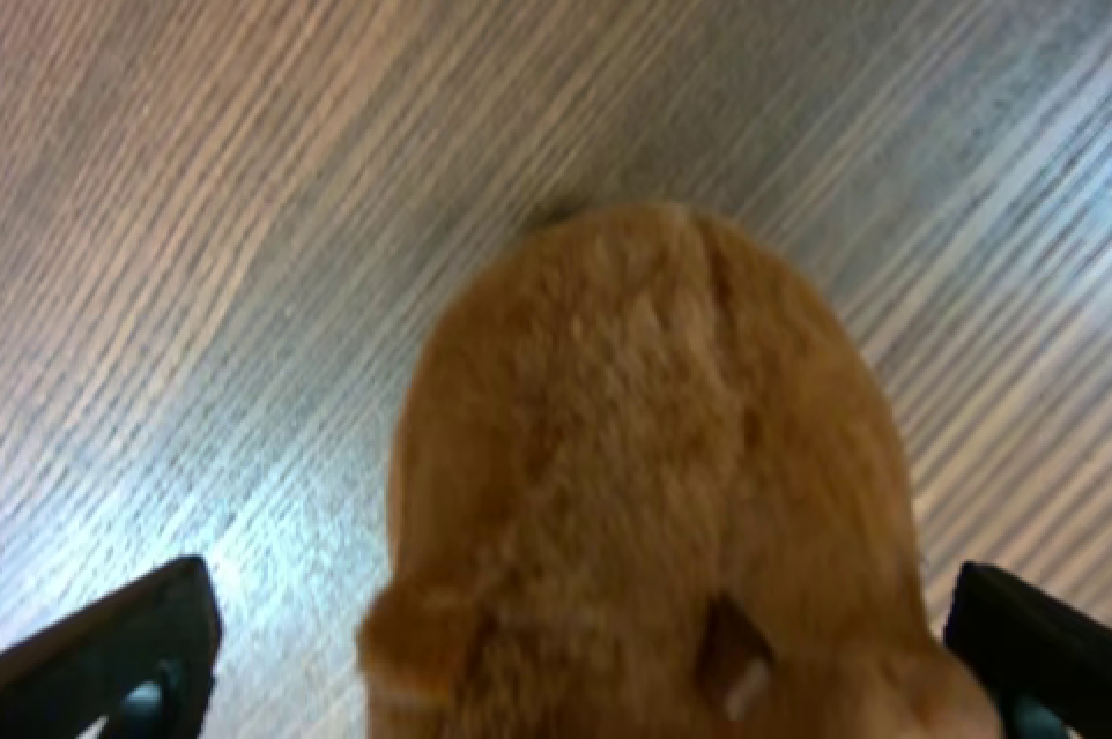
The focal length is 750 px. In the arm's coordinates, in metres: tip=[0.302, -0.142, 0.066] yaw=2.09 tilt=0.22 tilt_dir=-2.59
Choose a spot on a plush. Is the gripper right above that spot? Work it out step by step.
Plush: at (653, 483)
Going straight down, the gripper lands at: (588, 595)
Gap right in the image ≈ 0.007 m
Gap up in the image ≈ 0.020 m
Image right, in the arm's axes = (cos(yaw), sin(yaw)) = (cos(2.09), sin(2.09)) = (-0.496, 0.868)
Image up, in the arm's axes = (-sin(yaw), cos(yaw)) = (-0.868, -0.496)
Move = gap right × image right + gap up × image up = 0.007 × (-0.496, 0.868) + 0.020 × (-0.868, -0.496) = (-0.021, -0.004) m
Goal = tip + move = (0.302, -0.142) + (-0.021, -0.004) = (0.281, -0.146) m
Length of the move = √((-0.021)² + (-0.004)²) = 0.021 m
Lined up (within 0.02 m)? 0.021 ≥ 0.02, so no
